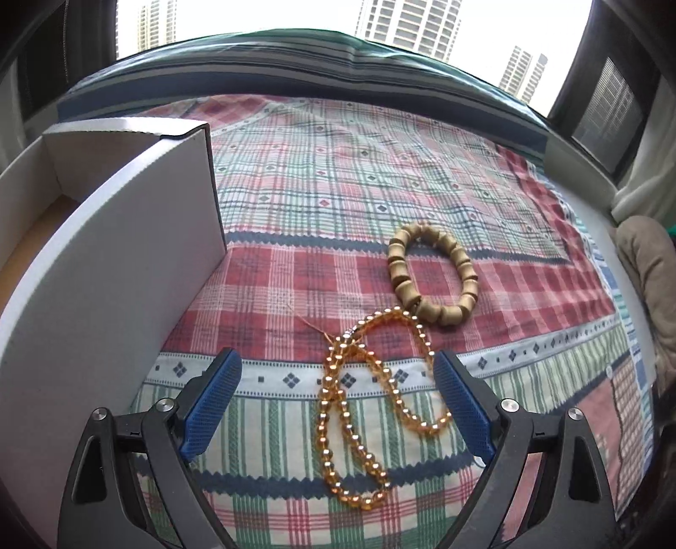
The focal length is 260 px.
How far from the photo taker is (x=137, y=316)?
0.102 meters

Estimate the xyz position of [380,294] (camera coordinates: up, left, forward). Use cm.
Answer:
(-1.0, -3.1, 17.9)

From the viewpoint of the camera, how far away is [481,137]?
0.402 m

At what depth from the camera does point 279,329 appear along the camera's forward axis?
15.3 centimetres

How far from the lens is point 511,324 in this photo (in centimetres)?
18.0

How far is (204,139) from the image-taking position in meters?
0.105

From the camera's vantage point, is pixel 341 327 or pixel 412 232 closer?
pixel 341 327

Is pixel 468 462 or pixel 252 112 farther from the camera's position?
pixel 252 112

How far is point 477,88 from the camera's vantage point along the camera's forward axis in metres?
0.364

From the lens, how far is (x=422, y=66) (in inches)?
13.43

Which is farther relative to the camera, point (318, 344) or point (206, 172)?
point (318, 344)

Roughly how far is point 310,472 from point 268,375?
0.196ft

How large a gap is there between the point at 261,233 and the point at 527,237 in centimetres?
30.8

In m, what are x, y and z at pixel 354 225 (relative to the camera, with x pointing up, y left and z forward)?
(0.045, -0.015, 0.216)

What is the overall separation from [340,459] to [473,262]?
19.4cm

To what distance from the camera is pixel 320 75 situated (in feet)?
1.122

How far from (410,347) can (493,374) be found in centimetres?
7.1

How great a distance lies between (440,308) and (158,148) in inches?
7.40

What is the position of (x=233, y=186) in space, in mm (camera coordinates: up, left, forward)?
(87, 96, 220)

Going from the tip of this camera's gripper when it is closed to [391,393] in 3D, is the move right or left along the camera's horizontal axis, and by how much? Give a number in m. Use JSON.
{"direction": "right", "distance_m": 0.033}

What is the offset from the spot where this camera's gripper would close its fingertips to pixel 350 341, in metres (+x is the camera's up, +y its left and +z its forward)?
(-0.002, -0.009, 0.022)

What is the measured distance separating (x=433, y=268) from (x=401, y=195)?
0.092 metres

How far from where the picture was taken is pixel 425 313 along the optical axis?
0.551 ft

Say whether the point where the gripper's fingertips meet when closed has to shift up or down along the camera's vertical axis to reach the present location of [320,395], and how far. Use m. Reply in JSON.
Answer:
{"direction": "down", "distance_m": 0.029}

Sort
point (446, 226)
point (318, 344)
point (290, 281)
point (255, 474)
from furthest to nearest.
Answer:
1. point (446, 226)
2. point (290, 281)
3. point (318, 344)
4. point (255, 474)

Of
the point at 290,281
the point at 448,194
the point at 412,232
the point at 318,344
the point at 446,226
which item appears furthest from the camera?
the point at 448,194

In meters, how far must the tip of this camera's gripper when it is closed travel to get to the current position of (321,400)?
0.032
